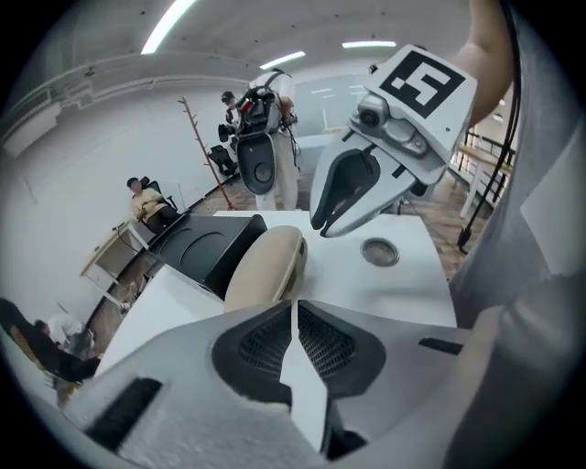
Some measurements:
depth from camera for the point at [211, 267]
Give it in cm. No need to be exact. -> Approximately 14 cm.
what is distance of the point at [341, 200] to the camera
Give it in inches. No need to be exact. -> Approximately 6 in.
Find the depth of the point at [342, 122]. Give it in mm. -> Approximately 3307 mm.
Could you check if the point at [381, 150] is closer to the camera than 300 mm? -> Yes.
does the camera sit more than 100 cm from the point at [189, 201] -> Yes.
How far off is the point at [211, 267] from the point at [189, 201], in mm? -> Approximately 3286 mm.
